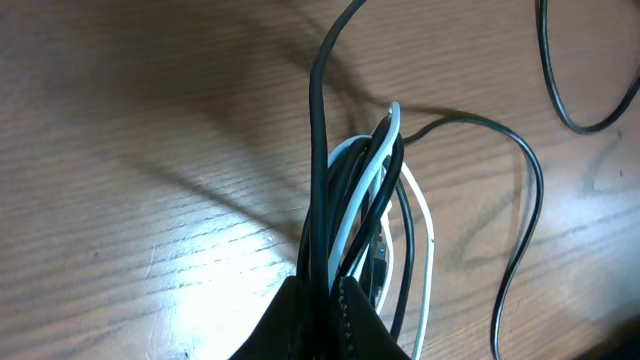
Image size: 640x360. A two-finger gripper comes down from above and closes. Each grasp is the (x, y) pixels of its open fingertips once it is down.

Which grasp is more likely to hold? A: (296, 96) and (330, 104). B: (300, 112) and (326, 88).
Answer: A

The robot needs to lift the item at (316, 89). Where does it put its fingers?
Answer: [[288, 92], [338, 104]]

